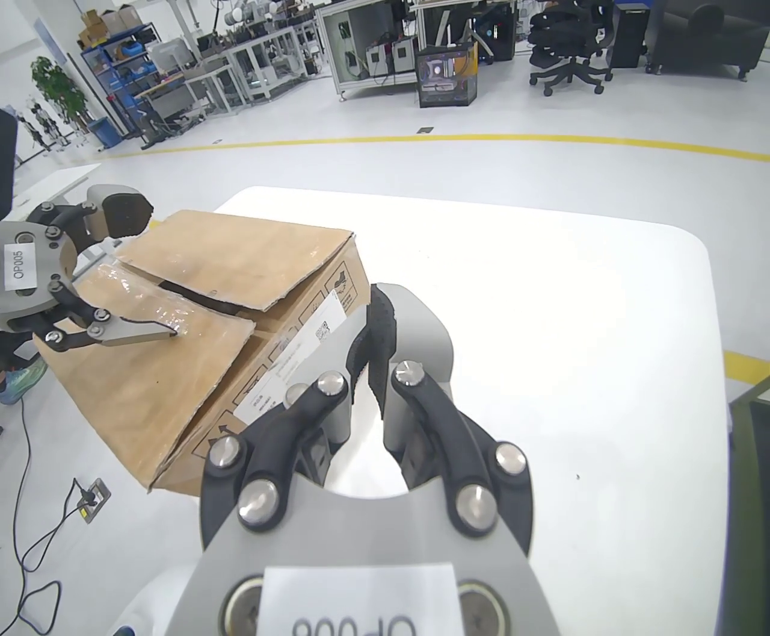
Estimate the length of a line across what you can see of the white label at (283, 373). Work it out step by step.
Actual size: about 13.0 cm
Edge pixels: (244, 422), (340, 303)
Apparent size = sqrt((340 - 244)^2 + (422 - 303)^2) = 153 px
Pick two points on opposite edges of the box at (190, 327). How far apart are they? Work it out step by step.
Actual size: about 24.2 cm
Edge pixels: (97, 433), (283, 223)
Apparent size = sqrt((283 - 97)^2 + (433 - 223)^2) = 281 px
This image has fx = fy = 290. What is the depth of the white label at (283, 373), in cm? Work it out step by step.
Distance from the camera = focal length * actual size / apparent size = 290 * 13.0 / 153 = 24.6 cm
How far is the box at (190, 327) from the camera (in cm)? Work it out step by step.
Distance from the camera = focal length * actual size / apparent size = 290 * 24.2 / 281 = 25.0 cm
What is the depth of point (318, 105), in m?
3.413
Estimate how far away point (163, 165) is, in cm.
330.3
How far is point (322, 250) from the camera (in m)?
0.266
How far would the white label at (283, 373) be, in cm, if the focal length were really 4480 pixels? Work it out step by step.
Distance from the camera = focal length * actual size / apparent size = 4480 * 13.0 / 153 = 380.7 cm
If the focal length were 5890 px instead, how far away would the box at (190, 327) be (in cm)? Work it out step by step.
Distance from the camera = focal length * actual size / apparent size = 5890 * 24.2 / 281 = 507.3 cm
